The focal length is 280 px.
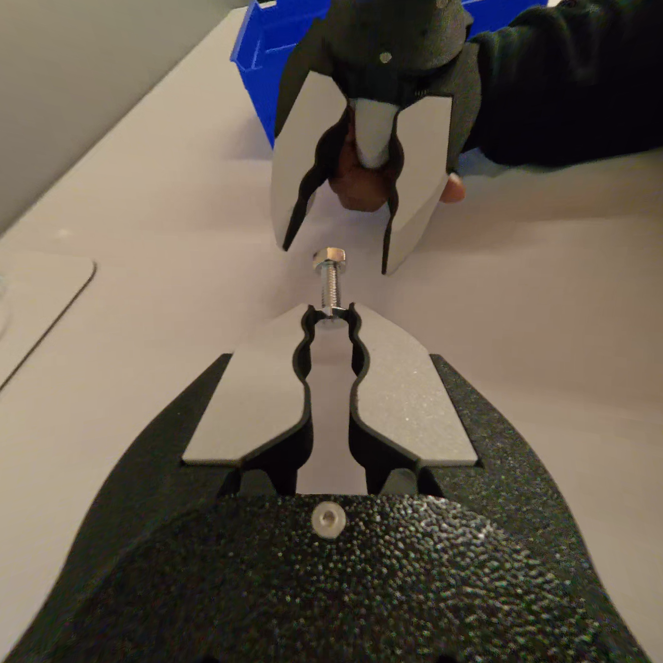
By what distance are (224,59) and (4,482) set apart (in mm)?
769

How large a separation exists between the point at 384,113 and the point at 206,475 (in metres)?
0.197

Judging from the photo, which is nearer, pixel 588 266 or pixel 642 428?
pixel 642 428

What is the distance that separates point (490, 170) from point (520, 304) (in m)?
0.165

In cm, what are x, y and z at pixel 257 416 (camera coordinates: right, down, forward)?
(-2.0, 2.3, 7.4)

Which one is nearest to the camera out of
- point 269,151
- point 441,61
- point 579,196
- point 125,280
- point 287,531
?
point 287,531

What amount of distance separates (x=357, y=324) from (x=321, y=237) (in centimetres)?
18.2

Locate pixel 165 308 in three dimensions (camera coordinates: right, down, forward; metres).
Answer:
(-0.151, -0.021, 0.254)

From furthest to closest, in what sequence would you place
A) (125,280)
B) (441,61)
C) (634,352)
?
(125,280), (634,352), (441,61)

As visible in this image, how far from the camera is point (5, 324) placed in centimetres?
26.8

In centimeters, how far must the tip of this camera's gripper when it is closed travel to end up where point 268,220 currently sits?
19.7

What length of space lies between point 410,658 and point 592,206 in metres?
0.325

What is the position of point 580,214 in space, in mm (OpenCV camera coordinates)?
(209, -98, 233)

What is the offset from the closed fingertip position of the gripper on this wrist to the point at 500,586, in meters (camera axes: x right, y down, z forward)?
(0.026, 0.049, -0.101)

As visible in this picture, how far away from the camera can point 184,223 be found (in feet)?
1.035

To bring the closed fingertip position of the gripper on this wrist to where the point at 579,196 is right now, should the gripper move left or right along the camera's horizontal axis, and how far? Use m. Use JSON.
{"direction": "right", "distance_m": 0.217}

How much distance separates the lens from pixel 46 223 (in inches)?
14.25

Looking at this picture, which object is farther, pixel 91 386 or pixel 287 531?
pixel 91 386

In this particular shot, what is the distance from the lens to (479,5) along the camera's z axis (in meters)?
0.235

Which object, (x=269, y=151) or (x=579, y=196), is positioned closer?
(x=579, y=196)

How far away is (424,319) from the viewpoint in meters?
0.208

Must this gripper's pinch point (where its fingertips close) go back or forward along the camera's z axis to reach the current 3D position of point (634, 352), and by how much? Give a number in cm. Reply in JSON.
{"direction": "forward", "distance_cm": 3.0}

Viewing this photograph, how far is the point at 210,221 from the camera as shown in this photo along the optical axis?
12.22 inches

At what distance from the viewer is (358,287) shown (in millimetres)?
232

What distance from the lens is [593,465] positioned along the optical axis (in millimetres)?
149

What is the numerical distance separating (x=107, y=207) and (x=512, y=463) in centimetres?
48.0

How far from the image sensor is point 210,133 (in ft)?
1.373
